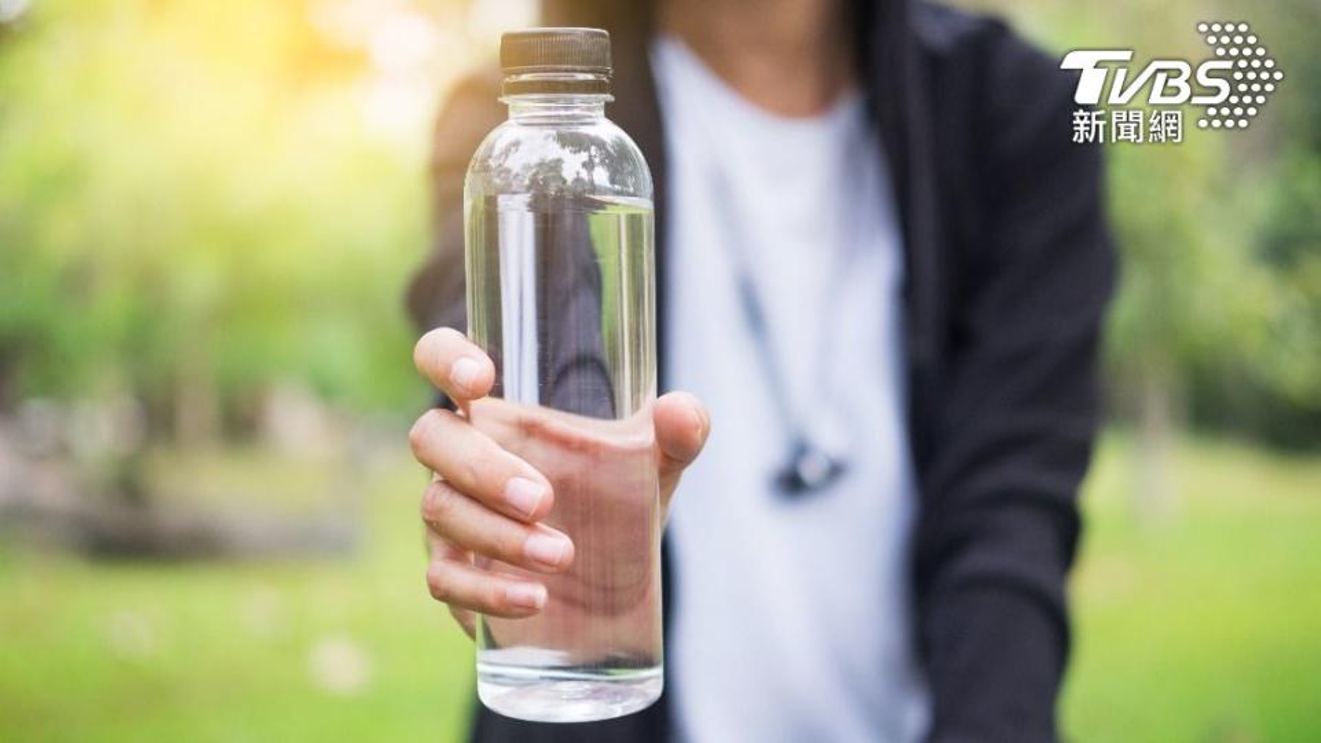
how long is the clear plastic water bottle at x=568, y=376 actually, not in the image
Approx. 24.1 centimeters.
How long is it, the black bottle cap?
Approx. 3.6 centimeters.
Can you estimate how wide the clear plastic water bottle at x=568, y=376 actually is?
Approx. 6.5 centimeters.
